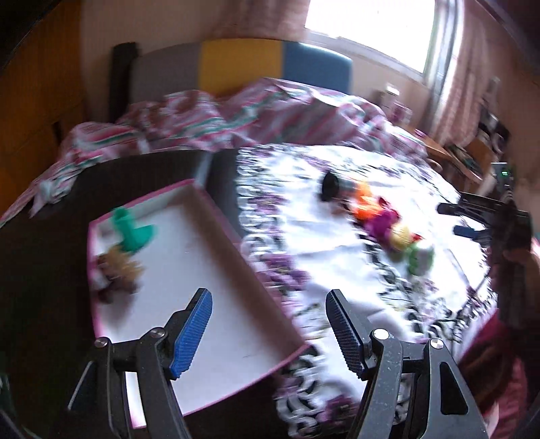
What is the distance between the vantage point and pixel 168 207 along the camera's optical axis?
1.025 ft

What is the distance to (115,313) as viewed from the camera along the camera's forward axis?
18.9 cm

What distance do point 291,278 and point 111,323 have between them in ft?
0.76

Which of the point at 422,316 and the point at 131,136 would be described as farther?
the point at 131,136

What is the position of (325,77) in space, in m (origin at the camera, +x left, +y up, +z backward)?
(-0.281, 0.778, -0.769)

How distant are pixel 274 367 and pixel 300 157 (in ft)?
1.43

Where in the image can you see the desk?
[54, 270]

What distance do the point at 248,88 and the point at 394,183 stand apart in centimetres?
64.1

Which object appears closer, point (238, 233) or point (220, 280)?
point (220, 280)

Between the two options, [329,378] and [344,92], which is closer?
[329,378]

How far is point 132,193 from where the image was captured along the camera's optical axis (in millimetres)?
346

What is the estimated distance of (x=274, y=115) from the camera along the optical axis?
24.32 inches

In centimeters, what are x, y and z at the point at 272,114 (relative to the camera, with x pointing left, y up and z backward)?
(-1.6, 41.1, -61.9)

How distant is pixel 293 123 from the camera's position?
61.7 cm

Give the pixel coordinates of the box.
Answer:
(189, 270)

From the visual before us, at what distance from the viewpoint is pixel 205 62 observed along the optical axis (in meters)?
0.66

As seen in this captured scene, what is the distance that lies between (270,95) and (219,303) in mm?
735

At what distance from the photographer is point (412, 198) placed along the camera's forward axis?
0.43 meters

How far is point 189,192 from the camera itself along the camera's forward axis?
0.32m
